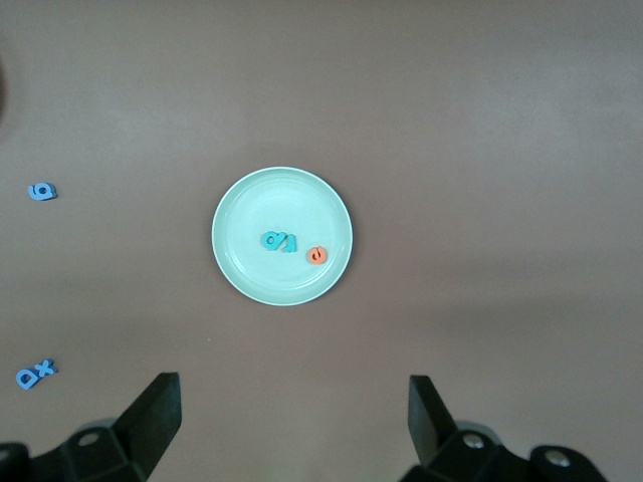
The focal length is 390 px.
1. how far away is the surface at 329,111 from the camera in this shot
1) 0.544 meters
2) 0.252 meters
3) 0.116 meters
1
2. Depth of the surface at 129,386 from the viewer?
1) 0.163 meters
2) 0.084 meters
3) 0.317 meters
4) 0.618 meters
4
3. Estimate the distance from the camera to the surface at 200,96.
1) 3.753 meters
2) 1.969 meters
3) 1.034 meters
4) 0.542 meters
4
